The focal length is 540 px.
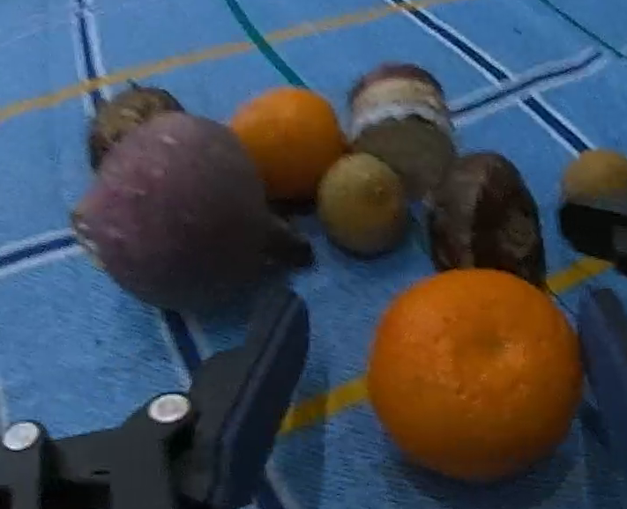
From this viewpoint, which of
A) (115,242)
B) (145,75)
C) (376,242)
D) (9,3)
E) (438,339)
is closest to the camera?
(438,339)

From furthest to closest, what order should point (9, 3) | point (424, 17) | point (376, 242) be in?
point (9, 3) > point (424, 17) > point (376, 242)

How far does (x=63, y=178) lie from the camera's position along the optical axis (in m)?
0.180

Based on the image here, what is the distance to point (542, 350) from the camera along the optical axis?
0.097 m

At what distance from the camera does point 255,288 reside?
15.3 cm

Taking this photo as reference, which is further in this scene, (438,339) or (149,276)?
(149,276)

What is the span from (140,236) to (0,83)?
0.536ft

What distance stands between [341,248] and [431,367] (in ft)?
0.216

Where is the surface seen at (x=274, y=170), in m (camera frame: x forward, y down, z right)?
(0.154, -0.024, -0.011)

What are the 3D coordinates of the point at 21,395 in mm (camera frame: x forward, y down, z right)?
(132, 42, -83)

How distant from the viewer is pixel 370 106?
15.7cm

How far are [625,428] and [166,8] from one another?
26.3 cm

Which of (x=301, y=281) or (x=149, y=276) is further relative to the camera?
(x=301, y=281)

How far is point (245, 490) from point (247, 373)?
21mm

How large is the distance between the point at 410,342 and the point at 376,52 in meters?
0.155

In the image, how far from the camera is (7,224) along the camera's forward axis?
0.551 feet

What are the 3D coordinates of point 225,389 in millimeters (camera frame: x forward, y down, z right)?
(89, 23, -16)

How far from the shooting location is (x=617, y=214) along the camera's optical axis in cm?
12.4

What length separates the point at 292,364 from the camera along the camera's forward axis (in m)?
0.107

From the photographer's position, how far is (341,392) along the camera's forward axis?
0.133m

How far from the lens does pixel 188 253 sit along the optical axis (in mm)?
125

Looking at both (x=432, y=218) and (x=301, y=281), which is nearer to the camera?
(x=432, y=218)

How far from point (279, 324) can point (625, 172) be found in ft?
0.388
